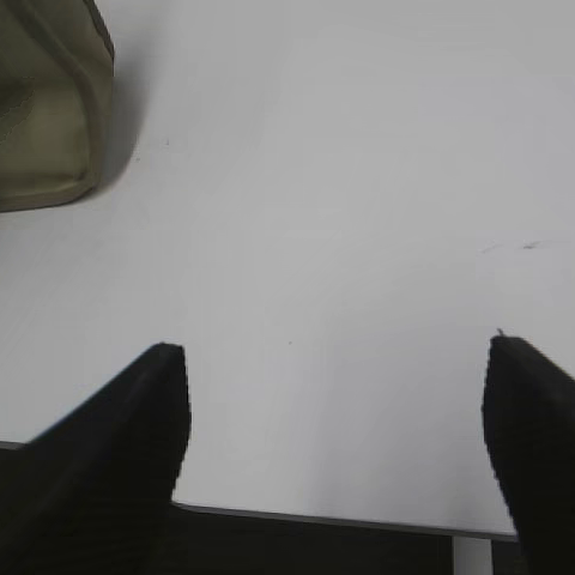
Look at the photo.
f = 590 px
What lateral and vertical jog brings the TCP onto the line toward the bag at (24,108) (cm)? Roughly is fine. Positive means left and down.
18, -1
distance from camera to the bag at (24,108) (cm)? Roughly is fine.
35
